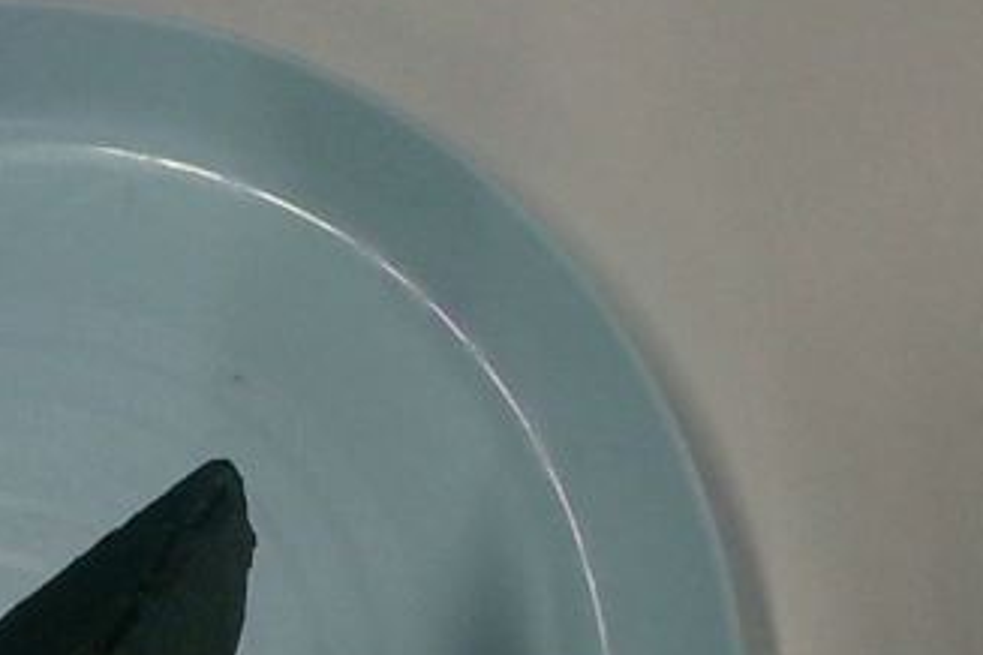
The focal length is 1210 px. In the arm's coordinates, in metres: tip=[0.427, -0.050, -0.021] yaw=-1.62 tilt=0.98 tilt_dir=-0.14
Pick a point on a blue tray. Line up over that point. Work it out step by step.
Blue tray: at (109, 479)
Where the gripper would land: (647, 605)
Gap right in the image ≈ -0.067 m
Gap up in the image ≈ 0.013 m
Image right, in the arm's axes = (cos(yaw), sin(yaw)) = (cos(-1.62), sin(-1.62)) = (-0.049, -0.999)
Image up, in the arm's axes = (-sin(yaw), cos(yaw)) = (0.999, -0.049)
Move = gap right × image right + gap up × image up = -0.067 × (-0.049, -0.999) + 0.013 × (0.999, -0.049) = (0.016, 0.066) m
Target = tip + move = (0.427, -0.050) + (0.016, 0.066) = (0.443, 0.016) m
Length of the move = √(0.016² + 0.066²) = 0.068 m
Lined up to begin with (within 0.02 m)? 0.068 ≥ 0.02, so no
